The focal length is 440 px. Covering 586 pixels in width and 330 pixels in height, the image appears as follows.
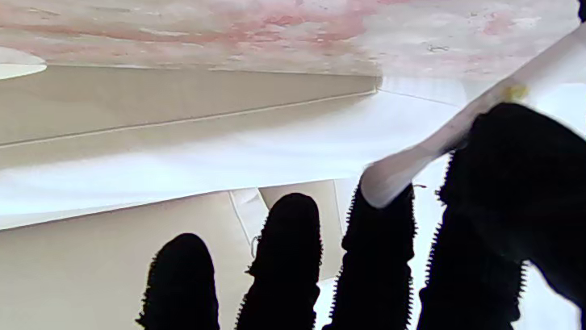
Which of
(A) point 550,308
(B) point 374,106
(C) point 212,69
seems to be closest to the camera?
(C) point 212,69

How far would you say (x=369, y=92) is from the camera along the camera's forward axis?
0.560 m

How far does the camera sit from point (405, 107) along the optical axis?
0.574 metres

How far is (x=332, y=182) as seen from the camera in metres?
0.539

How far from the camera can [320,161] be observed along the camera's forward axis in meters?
0.530

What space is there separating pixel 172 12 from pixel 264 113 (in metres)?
0.247

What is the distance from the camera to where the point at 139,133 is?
18.89 inches

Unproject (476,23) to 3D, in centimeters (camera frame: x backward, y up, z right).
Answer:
(-28.5, 9.3, 12.2)

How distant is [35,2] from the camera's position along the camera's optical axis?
0.262 meters

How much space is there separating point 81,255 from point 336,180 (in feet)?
0.935

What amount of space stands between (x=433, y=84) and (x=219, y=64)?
283 mm

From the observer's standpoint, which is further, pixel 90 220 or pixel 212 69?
pixel 212 69

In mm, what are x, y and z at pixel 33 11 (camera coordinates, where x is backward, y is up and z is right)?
(-280, 90, -152)

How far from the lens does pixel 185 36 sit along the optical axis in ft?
1.104

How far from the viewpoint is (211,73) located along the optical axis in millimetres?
505

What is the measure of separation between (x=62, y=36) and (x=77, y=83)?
0.452 ft

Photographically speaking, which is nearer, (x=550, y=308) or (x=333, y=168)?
(x=333, y=168)

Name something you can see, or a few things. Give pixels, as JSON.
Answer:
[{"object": "brush", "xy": [562, 65]}]
